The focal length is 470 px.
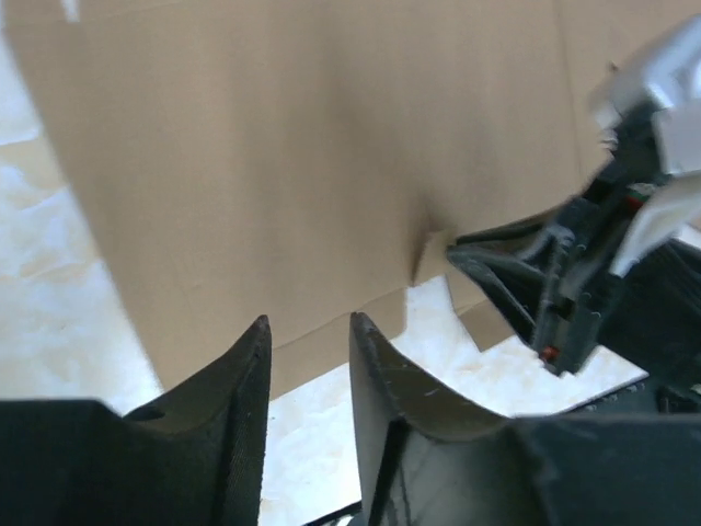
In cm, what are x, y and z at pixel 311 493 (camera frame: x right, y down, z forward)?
(-2.5, 14.7, 29.9)

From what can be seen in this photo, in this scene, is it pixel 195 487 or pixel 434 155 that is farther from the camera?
pixel 434 155

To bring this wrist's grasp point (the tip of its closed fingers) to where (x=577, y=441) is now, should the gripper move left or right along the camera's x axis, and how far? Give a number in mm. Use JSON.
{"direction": "right", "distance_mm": 28}

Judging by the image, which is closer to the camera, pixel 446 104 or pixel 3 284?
pixel 3 284

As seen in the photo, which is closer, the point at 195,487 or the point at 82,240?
the point at 195,487

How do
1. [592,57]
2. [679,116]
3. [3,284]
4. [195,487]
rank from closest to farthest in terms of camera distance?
[195,487], [679,116], [3,284], [592,57]

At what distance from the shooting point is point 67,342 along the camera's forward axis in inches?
8.89

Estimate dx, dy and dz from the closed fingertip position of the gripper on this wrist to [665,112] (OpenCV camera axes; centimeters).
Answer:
(10.9, -6.6, 0.4)

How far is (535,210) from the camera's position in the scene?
1.170 feet

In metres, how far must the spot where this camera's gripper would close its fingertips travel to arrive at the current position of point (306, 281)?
0.133

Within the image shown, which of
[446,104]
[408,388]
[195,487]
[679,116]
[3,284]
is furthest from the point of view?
[446,104]

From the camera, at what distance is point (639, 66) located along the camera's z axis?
0.523 feet

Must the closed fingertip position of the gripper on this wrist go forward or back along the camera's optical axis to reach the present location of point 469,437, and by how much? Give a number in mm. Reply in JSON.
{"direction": "back", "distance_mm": 103}

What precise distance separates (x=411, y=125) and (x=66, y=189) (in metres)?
0.201

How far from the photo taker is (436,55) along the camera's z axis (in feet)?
0.997

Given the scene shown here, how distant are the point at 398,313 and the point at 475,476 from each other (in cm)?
26.9

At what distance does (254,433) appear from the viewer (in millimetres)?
92

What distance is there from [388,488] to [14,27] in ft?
0.815

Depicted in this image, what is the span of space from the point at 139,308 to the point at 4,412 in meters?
0.225

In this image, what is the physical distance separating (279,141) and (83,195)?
106mm

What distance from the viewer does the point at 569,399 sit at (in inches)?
15.70

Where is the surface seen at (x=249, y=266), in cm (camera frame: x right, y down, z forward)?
(-5.8, 0.2, 26.4)

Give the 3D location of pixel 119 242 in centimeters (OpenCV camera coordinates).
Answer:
(-11.8, -1.0, 23.2)

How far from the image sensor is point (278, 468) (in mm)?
287

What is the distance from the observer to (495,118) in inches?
13.02

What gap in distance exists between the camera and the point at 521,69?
33.6cm

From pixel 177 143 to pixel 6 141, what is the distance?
78 millimetres
